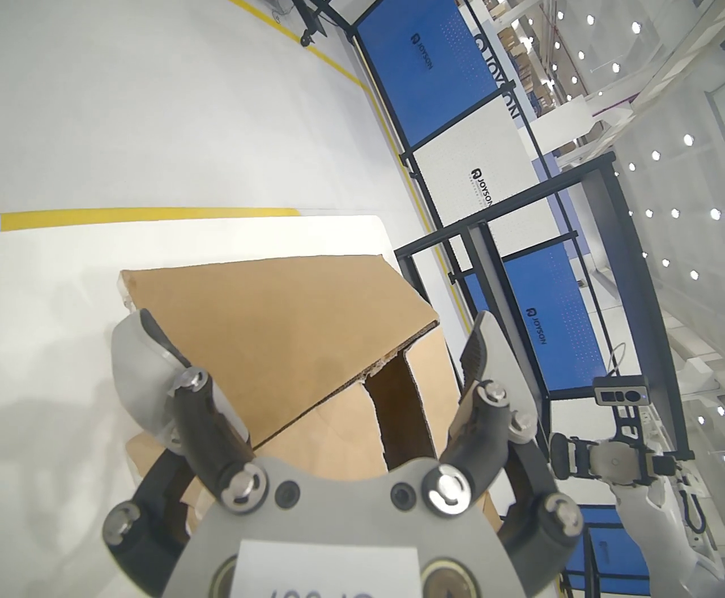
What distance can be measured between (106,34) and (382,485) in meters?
1.592

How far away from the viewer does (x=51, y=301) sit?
18.9 cm

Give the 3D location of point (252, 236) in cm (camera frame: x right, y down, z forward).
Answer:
(-12.4, -8.9, 35.6)

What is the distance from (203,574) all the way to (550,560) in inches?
2.87

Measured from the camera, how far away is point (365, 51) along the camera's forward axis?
277.8 cm

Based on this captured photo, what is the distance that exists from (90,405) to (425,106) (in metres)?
3.297

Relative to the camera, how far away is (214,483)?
2.46 inches

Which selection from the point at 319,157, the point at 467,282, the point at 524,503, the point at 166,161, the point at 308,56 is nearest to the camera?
the point at 524,503

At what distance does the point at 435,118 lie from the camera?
2.576m

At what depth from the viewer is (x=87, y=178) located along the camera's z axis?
736 mm

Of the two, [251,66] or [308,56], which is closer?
[251,66]

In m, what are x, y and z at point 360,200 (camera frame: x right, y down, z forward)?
(0.101, -0.759, 1.976)

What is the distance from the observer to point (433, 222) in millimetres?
2852

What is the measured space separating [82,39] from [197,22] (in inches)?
26.78

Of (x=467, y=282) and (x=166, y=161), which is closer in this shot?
(x=166, y=161)

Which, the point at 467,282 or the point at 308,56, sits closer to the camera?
the point at 308,56

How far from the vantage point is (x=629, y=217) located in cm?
56.7

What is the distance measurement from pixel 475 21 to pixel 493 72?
47.8 centimetres

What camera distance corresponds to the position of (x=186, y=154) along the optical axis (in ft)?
3.304

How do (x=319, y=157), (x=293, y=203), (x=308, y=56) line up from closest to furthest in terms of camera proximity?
(x=293, y=203)
(x=319, y=157)
(x=308, y=56)

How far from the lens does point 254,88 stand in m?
1.435

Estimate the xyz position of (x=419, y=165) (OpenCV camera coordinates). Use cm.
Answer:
(76.1, -144.6, 279.8)

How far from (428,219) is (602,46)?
3200 millimetres
